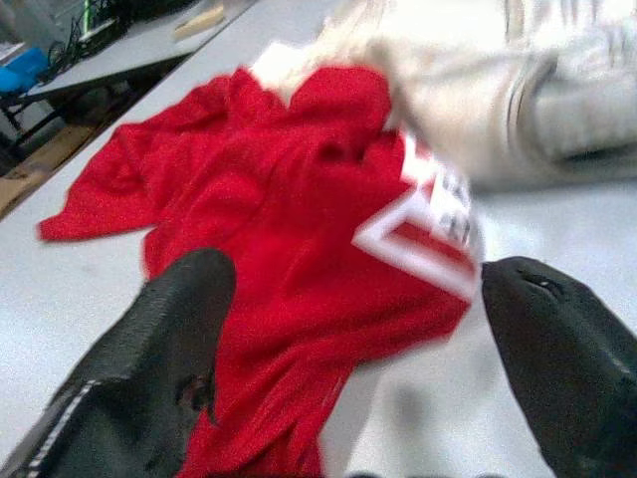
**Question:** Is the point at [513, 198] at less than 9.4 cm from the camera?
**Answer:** No

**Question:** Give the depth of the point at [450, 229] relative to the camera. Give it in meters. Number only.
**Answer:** 0.167

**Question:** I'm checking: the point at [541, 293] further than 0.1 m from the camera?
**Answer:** No

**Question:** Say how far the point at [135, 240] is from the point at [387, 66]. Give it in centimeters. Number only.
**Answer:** 24.2

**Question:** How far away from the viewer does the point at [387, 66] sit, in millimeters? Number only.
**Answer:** 280

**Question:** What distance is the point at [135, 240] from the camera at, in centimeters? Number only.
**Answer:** 33.9

